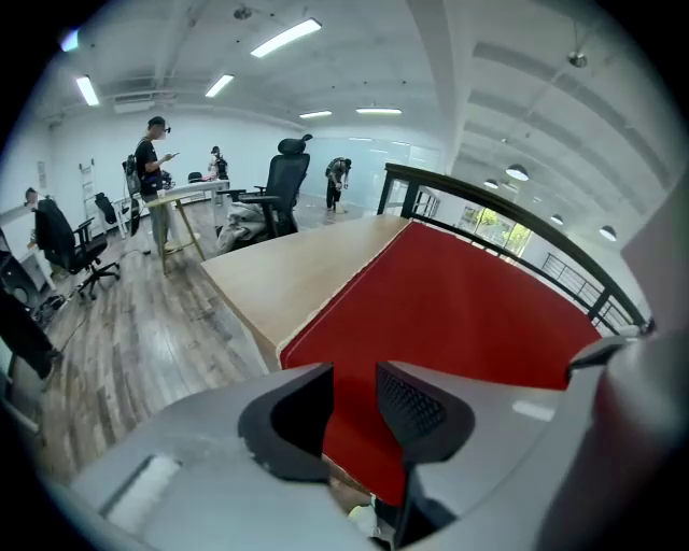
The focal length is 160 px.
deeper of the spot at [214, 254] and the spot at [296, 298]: spot at [214, 254]
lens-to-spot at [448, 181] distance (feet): 2.2
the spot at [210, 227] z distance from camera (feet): 7.0
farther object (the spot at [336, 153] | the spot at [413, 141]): spot at [336, 153]
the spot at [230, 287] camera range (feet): 0.6
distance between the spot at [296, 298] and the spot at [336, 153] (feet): 22.0
